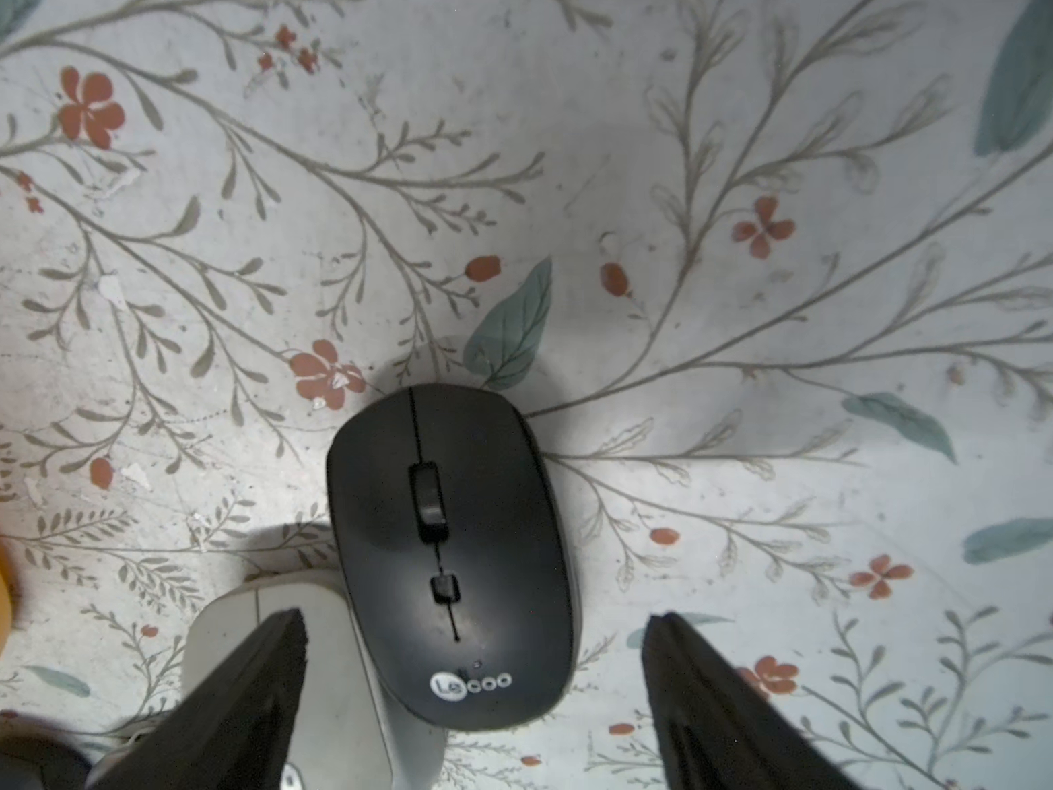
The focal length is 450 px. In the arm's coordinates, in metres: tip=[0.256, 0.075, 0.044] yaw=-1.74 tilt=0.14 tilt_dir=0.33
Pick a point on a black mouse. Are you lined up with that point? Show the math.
Black mouse: at (454, 554)
Going straight down, the gripper lands at: (486, 574)
Error right in the image ~ -0.009 m
Error up in the image ~ 0.005 m
Image right, in the arm's axes = (cos(yaw), sin(yaw)) = (cos(-1.74), sin(-1.74)) = (-0.168, -0.986)
Image up, in the arm's axes = (-sin(yaw), cos(yaw)) = (0.986, -0.168)
Move = error right * image right + error up * image up = -0.009 * (-0.168, -0.986) + 0.005 * (0.986, -0.168) = (0.006, 0.008) m
New position = tip + move = (0.256, 0.075) + (0.006, 0.008) = (0.262, 0.083) m
Distance to move = sqrt(0.006**2 + 0.008**2) = 0.010 m
Lined up (within 0.02 m)? 0.010 < 0.02, so yes
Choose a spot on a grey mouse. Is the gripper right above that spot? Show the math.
Grey mouse: at (335, 654)
Going straight down, the gripper lands at: (486, 574)
Error right in the image ~ -0.045 m
Error up in the image ~ -0.038 m
Image right, in the arm's axes = (cos(yaw), sin(yaw)) = (cos(-1.74), sin(-1.74)) = (-0.168, -0.986)
Image up, in the arm's axes = (-sin(yaw), cos(yaw)) = (0.986, -0.168)
Move = error right * image right + error up * image up = -0.045 * (-0.168, -0.986) + (-0.038) * (0.986, -0.168) = (-0.030, 0.051) m
New position = tip + move = (0.256, 0.075) + (-0.030, 0.051) = (0.226, 0.126) m
Distance to move = sqrt((-0.030)**2 + 0.051**2) = 0.059 m
Lined up (within 0.02 m)? 0.059 >= 0.02, so no
